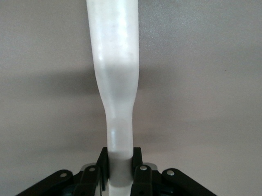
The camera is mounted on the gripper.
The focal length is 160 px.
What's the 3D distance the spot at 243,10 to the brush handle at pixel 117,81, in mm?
149 millimeters or so.
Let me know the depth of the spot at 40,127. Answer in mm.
Looks like 203 millimeters.
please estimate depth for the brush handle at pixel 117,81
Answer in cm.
Depth: 14 centimeters.
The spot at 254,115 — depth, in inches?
Estimated at 8 inches.
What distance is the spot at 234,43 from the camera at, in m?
Its depth is about 0.17 meters.
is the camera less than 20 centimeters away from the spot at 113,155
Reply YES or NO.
YES
